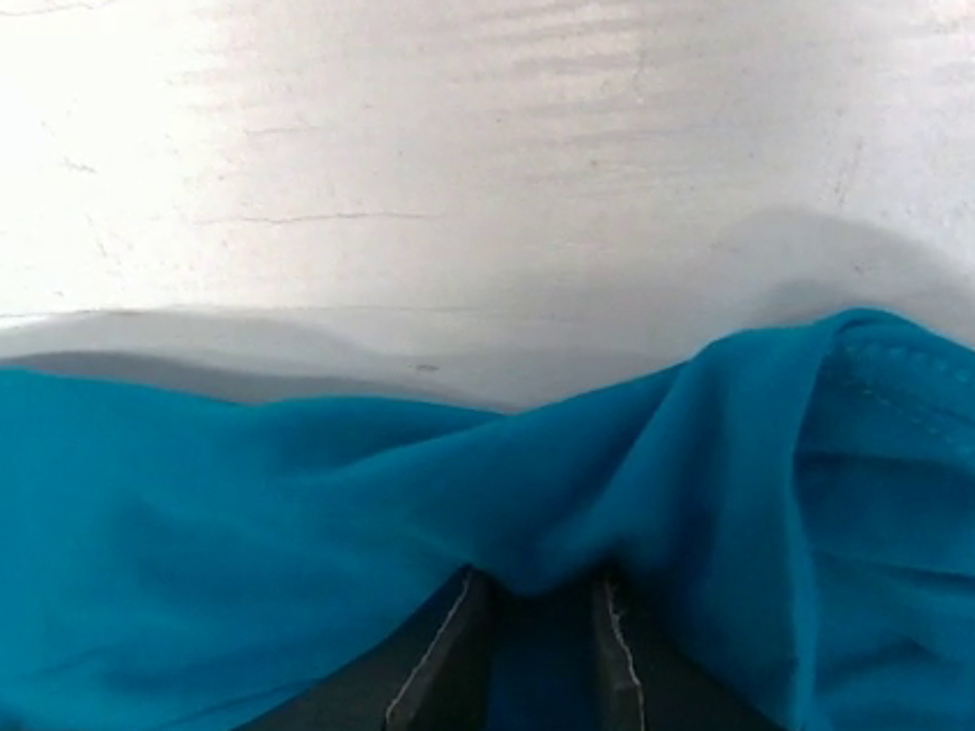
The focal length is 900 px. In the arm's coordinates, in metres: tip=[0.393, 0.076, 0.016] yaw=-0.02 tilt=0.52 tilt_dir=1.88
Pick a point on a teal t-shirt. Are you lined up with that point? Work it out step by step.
Teal t-shirt: at (946, 545)
Going straight down, the gripper lands at: (539, 589)
Gap right in the image ~ 0.061 m
Gap up in the image ~ 0.017 m
Image right, in the arm's axes = (cos(yaw), sin(yaw)) = (cos(-0.02), sin(-0.02)) = (1.000, -0.020)
Image up, in the arm's axes = (-sin(yaw), cos(yaw)) = (0.020, 1.000)
Move = gap right * image right + gap up * image up = 0.061 * (1.000, -0.020) + 0.017 * (0.020, 1.000) = (0.061, 0.016) m
Goal = tip + move = (0.393, 0.076) + (0.061, 0.016) = (0.454, 0.092) m
Distance to move = sqrt(0.061**2 + 0.016**2) = 0.063 m
Lined up (within 0.02 m)? 0.063 >= 0.02, so no
